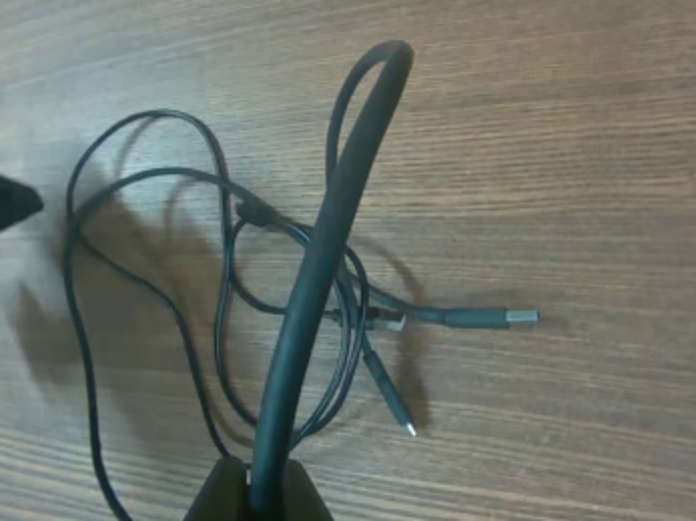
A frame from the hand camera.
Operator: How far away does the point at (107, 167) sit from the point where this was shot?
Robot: 37.5 cm
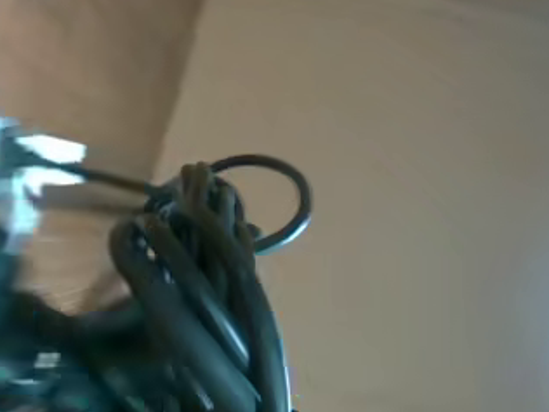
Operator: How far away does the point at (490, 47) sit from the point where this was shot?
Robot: 91.0 cm
